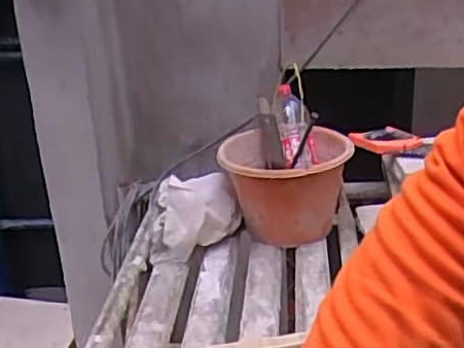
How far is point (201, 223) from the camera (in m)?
1.315
